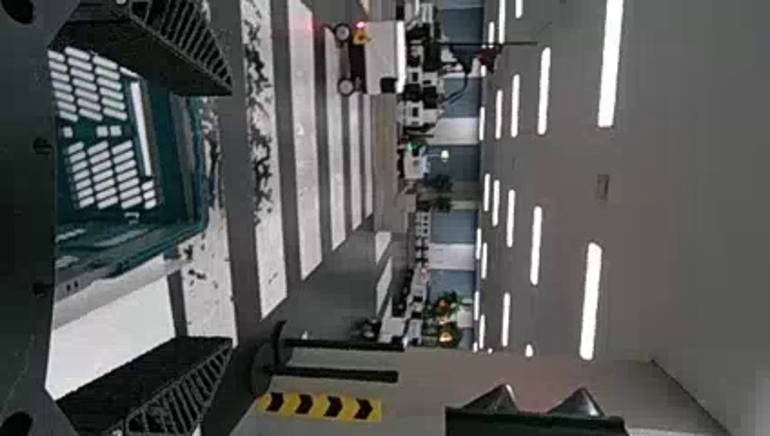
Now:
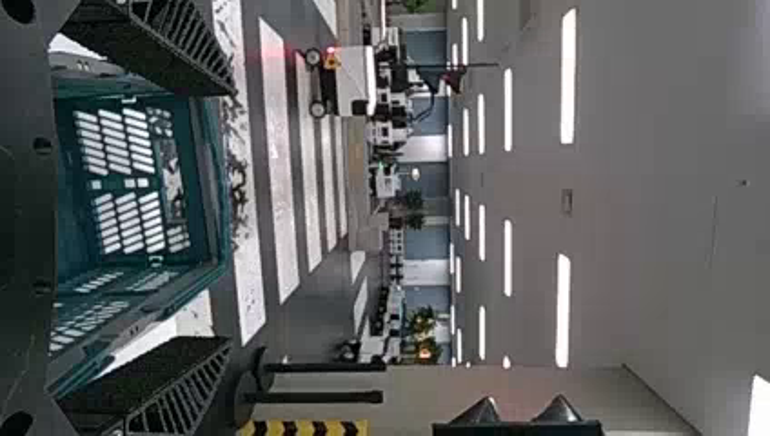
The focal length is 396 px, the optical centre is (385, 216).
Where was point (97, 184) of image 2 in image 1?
[68, 132]
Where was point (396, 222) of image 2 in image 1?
[424, 205]
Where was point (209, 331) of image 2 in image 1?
[229, 302]
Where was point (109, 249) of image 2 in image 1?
[83, 204]
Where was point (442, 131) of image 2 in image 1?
[474, 113]
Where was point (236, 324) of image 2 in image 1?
[257, 296]
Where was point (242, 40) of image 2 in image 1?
[269, 11]
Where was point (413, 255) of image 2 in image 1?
[439, 239]
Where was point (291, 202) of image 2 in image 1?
[316, 180]
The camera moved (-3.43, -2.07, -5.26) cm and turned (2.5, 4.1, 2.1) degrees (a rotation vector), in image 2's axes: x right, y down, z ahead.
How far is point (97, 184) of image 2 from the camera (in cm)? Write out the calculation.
Match in image 1: (68, 132)
Lens distortion: small
Without the rotation = (68, 132) rotated by (-2.5, -4.1, -2.1) degrees = (19, 158)
Shift in x = 19 - 97 = -78 px
Pixels from centre = 19 - 385 = -366 px
Depth = (focal length * move right - pixels from centre * move ahead) / shift = (396 * (-3.43) - (-366) * (-5.26)) / (-78) = (-1358.28 - 1925.16) / (-78) = -3283.44 / (-78) = 42.1 cm
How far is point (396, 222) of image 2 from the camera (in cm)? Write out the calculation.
Match in image 1: (424, 205)
Lens distortion: small
Without the rotation = (424, 205) rotated by (-2.5, -4.1, -2.1) degrees = (395, 221)
Shift in x = 395 - 396 = -1 px, too small to triangulate
Depth by eye ~ 1411.7 cm
